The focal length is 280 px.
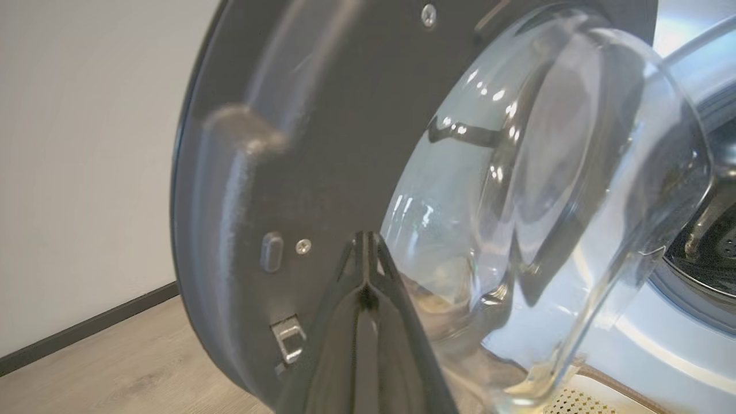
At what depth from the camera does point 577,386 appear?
0.443m

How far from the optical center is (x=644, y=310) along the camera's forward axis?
1.256 feet

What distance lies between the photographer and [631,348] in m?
0.401

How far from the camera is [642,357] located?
39.4 centimetres

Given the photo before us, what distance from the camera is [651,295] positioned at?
0.372m

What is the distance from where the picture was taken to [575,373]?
44.2 cm

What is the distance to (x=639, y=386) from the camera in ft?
1.337

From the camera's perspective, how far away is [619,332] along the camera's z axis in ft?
1.332
